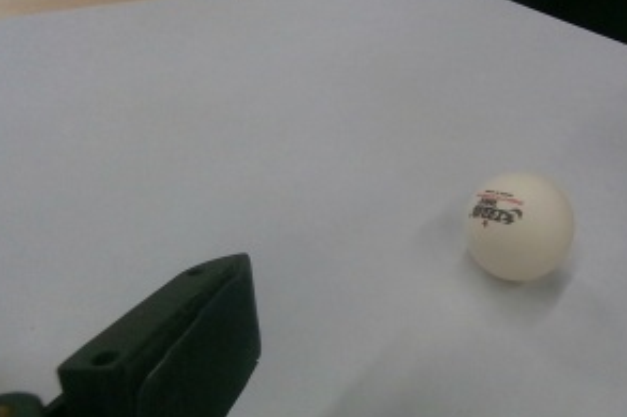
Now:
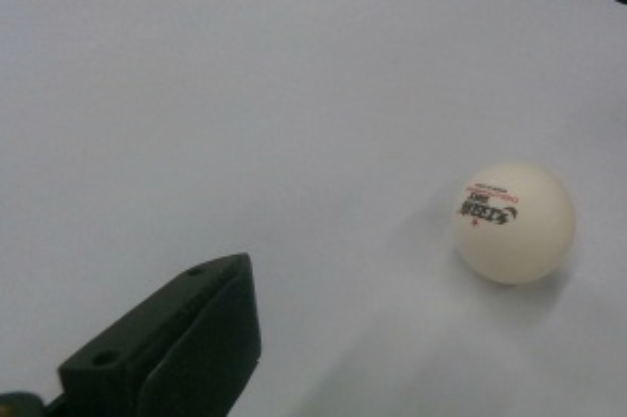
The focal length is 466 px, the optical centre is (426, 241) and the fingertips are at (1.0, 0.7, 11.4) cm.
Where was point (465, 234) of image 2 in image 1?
[476, 234]
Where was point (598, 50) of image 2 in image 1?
[593, 80]
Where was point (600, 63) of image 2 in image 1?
[596, 91]
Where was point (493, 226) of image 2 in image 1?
[501, 226]
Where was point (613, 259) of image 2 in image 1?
[610, 263]
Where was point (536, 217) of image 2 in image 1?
[539, 218]
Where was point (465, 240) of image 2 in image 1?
[476, 240]
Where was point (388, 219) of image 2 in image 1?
[404, 225]
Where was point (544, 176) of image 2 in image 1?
[546, 184]
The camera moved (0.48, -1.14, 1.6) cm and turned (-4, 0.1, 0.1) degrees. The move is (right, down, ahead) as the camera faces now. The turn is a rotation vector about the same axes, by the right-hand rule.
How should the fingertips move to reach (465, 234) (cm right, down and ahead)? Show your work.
Same point in image 1: (476, 234)
Lens distortion: small
With the camera's turn undone = (476, 234) rotated by (4, -0.1, -0.1) degrees = (475, 201)
Parallax in y = 201 − 234 = -33 px
Pixels from centre = 201 − 241 = -40 px
Depth = (focal length × move down − pixels from centre × move ahead) / parallax = (466 × (-1.14) − (-40) × 1.6) / (-33) = (-531.24 − (-64)) / (-33) = -467.24 / (-33) = 14.2 cm
Right of the camera = (x − centre x) × depth / focal length = (465 − 426) × 14.2 / 466 = 1.2 cm
Down from the camera = (y − centre y) × depth / focal length = (234 − 241) × 14.2 / 466 = -0.2 cm
Offset = (right, down, depth) − fingertips = (1.2, -0.2, 14.2) − (1.0, 0.7, 11.4) = (0.2, -0.9, 2.8) cm
If I closed now, would that point be between the fingertips? no
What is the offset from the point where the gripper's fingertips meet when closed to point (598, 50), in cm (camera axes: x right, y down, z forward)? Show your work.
Same point in image 1: (593, 80)
Lens distortion: small
With the camera's turn undone = (593, 80) rotated by (4, -0.1, -0.1) degrees = (596, 42)
Parallax in y = 42 − 50 = -8 px, too small to triangulate
Depth ≈ 30.1 cm
Right of the camera ≈ 11.2 cm
Down from the camera ≈ -12.5 cm
Offset = (right, down, depth) − fingertips = (11.2, -12.5, 30.1) − (1.0, 0.7, 11.4) = (10.2, -13.2, 18.7) cm
If I closed now, would that point be between the fingertips? no
